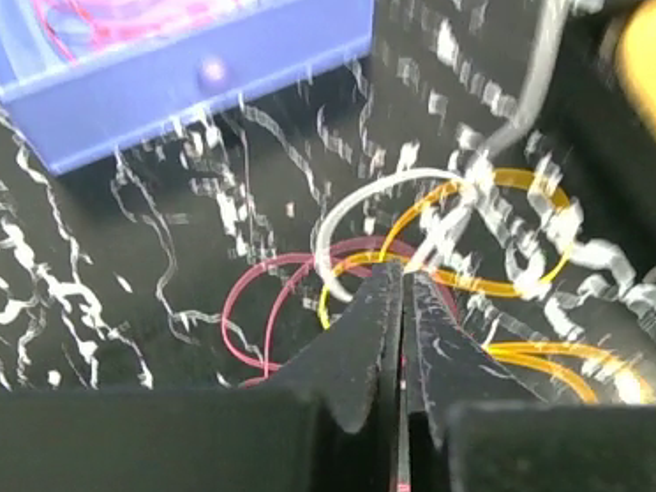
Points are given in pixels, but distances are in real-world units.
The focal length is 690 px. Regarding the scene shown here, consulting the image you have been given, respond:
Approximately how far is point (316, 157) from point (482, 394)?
1.202 feet

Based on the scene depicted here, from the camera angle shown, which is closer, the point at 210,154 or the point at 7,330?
the point at 7,330

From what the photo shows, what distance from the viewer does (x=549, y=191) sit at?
0.424 meters

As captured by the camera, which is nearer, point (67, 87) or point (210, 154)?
point (67, 87)

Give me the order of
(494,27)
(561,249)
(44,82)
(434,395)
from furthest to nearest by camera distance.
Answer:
(494,27) → (561,249) → (44,82) → (434,395)

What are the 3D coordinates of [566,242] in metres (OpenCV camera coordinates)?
(0.147, -0.002, 0.409)

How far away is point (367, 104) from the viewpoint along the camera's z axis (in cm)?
45.6

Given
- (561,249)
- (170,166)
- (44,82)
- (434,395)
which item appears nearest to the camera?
(434,395)

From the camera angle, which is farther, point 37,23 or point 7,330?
point 37,23

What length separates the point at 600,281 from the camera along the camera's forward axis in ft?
1.304

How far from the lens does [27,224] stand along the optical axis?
0.424 metres

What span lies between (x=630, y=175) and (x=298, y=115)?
0.698ft

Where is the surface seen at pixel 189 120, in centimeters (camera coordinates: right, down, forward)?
(-8.8, -8.1, 45.3)

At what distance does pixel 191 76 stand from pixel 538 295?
24.6cm

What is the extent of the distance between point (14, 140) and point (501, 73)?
1.049ft

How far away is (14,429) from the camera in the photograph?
0.037m

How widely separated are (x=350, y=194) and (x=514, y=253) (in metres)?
0.107

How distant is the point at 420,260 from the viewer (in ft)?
1.337

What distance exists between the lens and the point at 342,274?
0.405 metres

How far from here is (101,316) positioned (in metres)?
0.399

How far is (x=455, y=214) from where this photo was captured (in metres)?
0.419

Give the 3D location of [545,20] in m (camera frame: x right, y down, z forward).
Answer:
(0.161, -0.167, 0.484)

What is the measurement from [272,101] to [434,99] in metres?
0.109
